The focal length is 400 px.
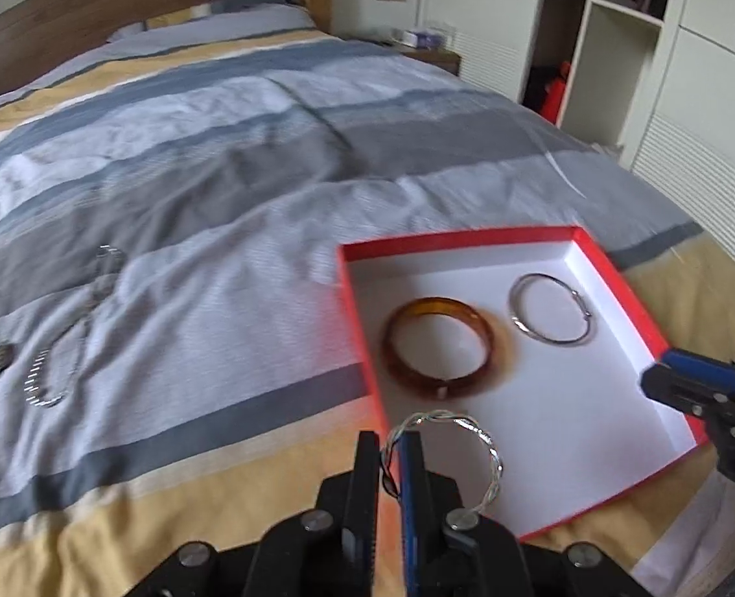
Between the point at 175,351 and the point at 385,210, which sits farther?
the point at 385,210

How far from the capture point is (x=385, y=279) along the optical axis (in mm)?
293

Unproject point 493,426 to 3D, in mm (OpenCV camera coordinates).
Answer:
(75, 76, 221)

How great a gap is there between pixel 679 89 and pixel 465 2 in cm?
103.2

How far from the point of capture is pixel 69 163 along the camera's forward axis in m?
0.48

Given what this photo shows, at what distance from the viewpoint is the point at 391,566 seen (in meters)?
0.16

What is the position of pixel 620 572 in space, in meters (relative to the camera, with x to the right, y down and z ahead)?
(0.048, 0.051, 0.051)

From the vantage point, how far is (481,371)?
238 mm

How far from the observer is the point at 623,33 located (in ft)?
3.35

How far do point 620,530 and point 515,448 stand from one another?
0.09m

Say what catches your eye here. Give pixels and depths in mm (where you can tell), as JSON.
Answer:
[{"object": "twisted silver bangle", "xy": [459, 438]}, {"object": "bed", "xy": [188, 161], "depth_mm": 433}]

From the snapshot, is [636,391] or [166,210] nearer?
[636,391]

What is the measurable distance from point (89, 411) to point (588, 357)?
0.35 meters

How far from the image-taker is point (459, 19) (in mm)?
1437

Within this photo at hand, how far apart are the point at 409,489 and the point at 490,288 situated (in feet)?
0.76

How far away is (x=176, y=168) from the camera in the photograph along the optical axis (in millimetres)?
422

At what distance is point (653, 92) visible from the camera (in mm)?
831

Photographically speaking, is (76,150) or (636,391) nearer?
(636,391)
